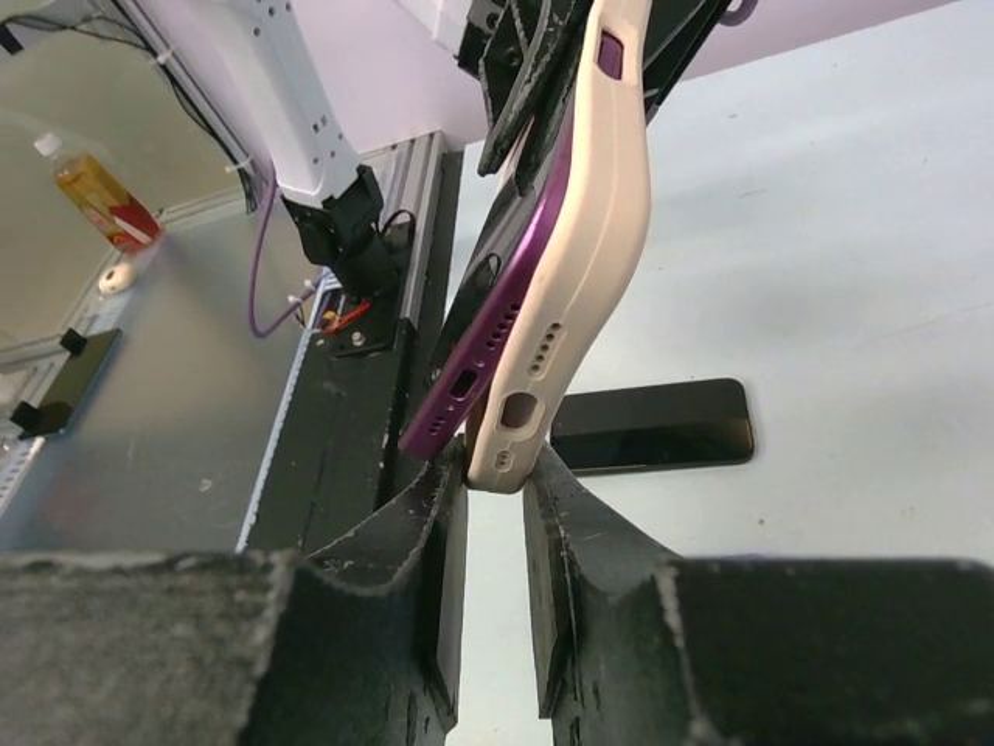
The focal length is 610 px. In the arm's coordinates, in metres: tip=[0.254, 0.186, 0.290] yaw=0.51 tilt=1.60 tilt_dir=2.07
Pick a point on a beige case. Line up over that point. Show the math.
Beige case: pixel (592, 255)
Where the gripper would land: (638, 702)
Gap right in the picture ≈ 0.033 m, after correcting for the viewing angle (in raw pixels, the point is left of the landing spot)
Gap up in the picture ≈ -0.010 m, after correcting for the viewing angle (in raw pixels, the point is above the landing spot)
Picture right, in the arm's axes = (cos(yaw), sin(yaw)) = (cos(0.51), sin(0.51)) = (0.873, 0.488)
Picture up, in the arm's axes = (-sin(yaw), cos(yaw)) = (-0.488, 0.873)
Move = gap right · picture right + gap up · picture up = 0.033 · (0.873, 0.488) + (-0.010) · (-0.488, 0.873) = (0.034, 0.007) m
Goal = tip + move = (0.254, 0.186) + (0.034, 0.007) = (0.288, 0.193) m
Length of the move = √(0.034² + 0.007²) = 0.035 m
Lined up to begin with (within 0.02 m)? 0.035 ≥ 0.02, so no
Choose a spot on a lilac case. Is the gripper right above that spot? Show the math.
Lilac case: pixel (468, 373)
Where the gripper would land: (638, 702)
Gap right in the picture ≈ 0.005 m, after correcting for the viewing angle (in raw pixels, the point is left of the landing spot)
Gap up in the picture ≈ -0.009 m, after correcting for the viewing angle (in raw pixels, the point is above the landing spot)
Picture right, in the arm's axes = (cos(yaw), sin(yaw)) = (cos(0.51), sin(0.51)) = (0.873, 0.488)
Picture up, in the arm's axes = (-sin(yaw), cos(yaw)) = (-0.488, 0.873)
Move = gap right · picture right + gap up · picture up = 0.005 · (0.873, 0.488) + (-0.009) · (-0.488, 0.873) = (0.009, -0.005) m
Goal = tip + move = (0.254, 0.186) + (0.009, -0.005) = (0.263, 0.181) m
Length of the move = √(0.009² + (-0.005)²) = 0.010 m
Lined up (within 0.02 m)? 0.010 < 0.02, so yes
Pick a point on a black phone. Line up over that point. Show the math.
Black phone: pixel (671, 426)
Where the gripper would land: (638, 702)
Gap right in the picture ≈ 0.051 m
Gap up in the picture ≈ 0.179 m
Picture right, in the arm's axes = (cos(yaw), sin(yaw)) = (cos(0.51), sin(0.51)) = (0.873, 0.488)
Picture up, in the arm's axes = (-sin(yaw), cos(yaw)) = (-0.488, 0.873)
Move = gap right · picture right + gap up · picture up = 0.051 · (0.873, 0.488) + 0.179 · (-0.488, 0.873) = (-0.043, 0.181) m
Goal = tip + move = (0.254, 0.186) + (-0.043, 0.181) = (0.211, 0.367) m
Length of the move = √((-0.043)² + 0.181²) = 0.186 m
Lined up to begin with (within 0.02 m)? 0.186 ≥ 0.02, so no
